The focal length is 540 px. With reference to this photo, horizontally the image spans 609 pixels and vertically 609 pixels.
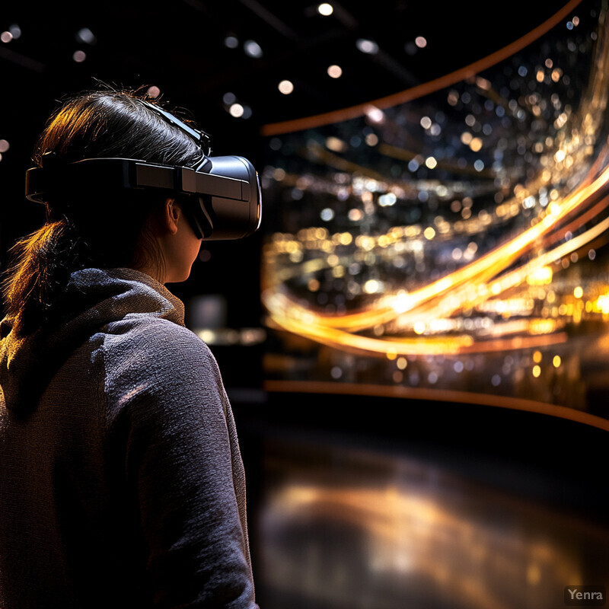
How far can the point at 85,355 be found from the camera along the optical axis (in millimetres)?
532

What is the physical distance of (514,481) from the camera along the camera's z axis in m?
3.78

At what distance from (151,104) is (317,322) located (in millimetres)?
5662

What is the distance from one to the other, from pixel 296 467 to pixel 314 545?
1.42 metres

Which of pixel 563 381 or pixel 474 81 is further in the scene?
pixel 474 81

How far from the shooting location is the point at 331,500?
11.1 feet

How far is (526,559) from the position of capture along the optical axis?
254 centimetres

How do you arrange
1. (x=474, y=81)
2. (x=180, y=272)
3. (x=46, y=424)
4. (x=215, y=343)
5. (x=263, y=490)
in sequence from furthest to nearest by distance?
(x=215, y=343)
(x=474, y=81)
(x=263, y=490)
(x=180, y=272)
(x=46, y=424)

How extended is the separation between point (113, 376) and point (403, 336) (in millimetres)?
5226

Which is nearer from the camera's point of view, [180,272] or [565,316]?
[180,272]

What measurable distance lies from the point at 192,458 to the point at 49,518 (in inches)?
6.9

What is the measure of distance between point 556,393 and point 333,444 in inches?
78.3

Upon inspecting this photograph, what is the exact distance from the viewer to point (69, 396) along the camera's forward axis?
1.74 feet

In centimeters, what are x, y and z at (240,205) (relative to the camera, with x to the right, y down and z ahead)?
(-9, -14, 74)

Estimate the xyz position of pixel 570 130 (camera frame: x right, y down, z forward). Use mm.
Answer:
(1872, -1224, 3807)

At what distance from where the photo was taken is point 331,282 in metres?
6.20

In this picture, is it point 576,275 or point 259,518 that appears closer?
point 259,518

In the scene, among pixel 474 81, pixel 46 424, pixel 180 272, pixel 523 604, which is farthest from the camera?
pixel 474 81

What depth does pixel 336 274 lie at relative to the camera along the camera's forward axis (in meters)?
6.16

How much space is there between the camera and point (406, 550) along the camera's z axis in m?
2.65

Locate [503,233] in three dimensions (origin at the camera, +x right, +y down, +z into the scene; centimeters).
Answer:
(173, -62, 470)

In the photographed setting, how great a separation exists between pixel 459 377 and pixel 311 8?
11.4 feet

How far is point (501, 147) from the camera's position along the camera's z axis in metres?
4.67
